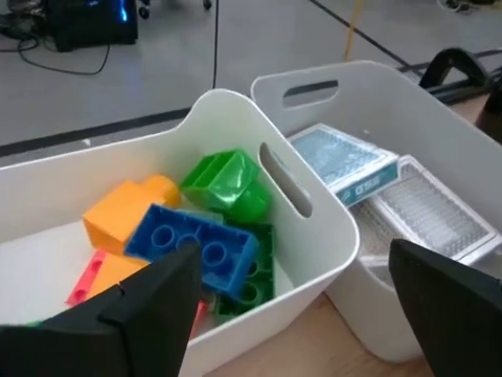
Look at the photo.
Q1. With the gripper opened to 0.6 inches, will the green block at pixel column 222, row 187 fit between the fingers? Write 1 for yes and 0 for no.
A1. 0

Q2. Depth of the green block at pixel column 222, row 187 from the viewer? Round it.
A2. It's about 7 inches away.

